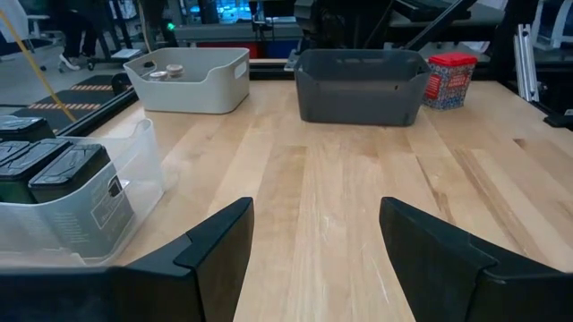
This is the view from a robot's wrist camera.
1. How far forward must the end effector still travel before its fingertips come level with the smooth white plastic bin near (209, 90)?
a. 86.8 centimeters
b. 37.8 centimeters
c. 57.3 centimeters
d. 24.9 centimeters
b. 37.8 centimeters
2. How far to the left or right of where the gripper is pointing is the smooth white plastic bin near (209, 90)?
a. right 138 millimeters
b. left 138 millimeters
b. left 138 millimeters
